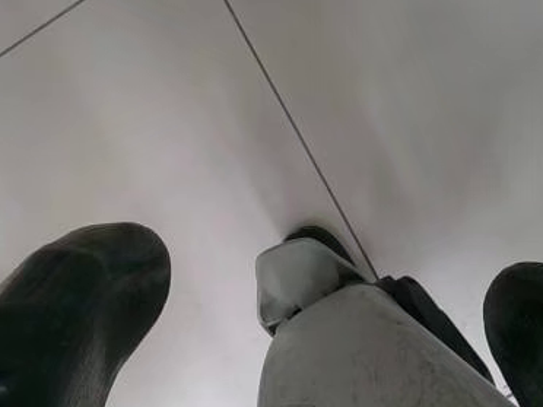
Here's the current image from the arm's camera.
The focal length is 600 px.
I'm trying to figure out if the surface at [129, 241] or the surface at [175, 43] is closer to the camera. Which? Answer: the surface at [129, 241]
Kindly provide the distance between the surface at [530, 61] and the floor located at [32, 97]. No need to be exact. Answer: 47 centimetres
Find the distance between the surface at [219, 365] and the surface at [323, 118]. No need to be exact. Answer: 26 centimetres
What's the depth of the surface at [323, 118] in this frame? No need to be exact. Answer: 57 centimetres
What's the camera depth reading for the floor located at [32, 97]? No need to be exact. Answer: 58 centimetres
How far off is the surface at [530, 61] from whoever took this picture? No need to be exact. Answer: 55 centimetres
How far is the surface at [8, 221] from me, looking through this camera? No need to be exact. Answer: 59 centimetres
